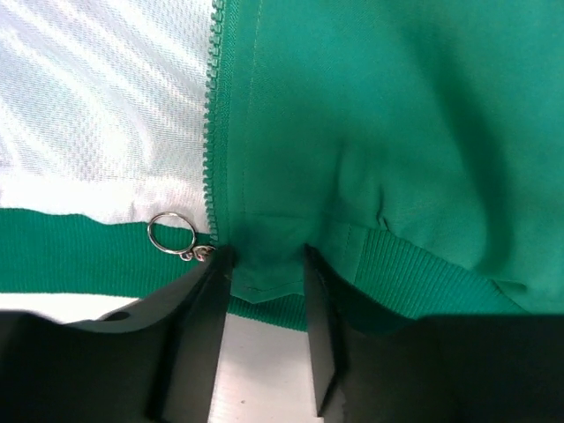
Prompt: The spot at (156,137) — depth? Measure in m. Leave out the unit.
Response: 0.136

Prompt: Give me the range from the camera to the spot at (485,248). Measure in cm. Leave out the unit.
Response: 13.4

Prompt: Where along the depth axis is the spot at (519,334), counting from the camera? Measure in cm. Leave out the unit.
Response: 3.2

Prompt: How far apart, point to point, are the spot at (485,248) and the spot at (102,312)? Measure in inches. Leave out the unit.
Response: 6.9

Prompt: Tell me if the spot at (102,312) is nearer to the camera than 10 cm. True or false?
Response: false

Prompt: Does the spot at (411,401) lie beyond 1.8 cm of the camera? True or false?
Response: true

